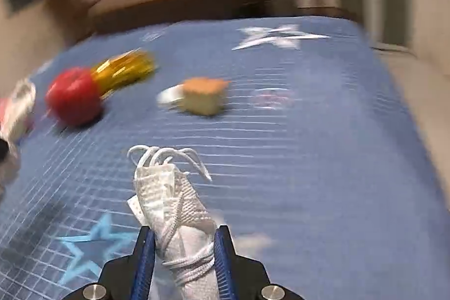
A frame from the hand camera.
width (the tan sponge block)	0.046m
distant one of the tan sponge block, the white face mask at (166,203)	the tan sponge block
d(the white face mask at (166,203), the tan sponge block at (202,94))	0.204m
